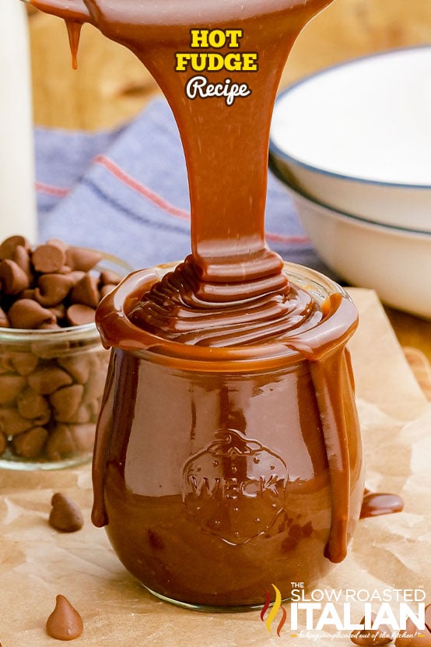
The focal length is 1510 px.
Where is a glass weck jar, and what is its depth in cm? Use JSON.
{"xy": [228, 452], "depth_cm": 36.5}
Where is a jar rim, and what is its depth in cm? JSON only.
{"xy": [226, 355], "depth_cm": 36.0}
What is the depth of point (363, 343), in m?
0.538
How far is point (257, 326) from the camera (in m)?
0.372
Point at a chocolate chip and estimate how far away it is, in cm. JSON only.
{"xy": [64, 620], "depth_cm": 37.4}
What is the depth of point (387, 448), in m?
0.471
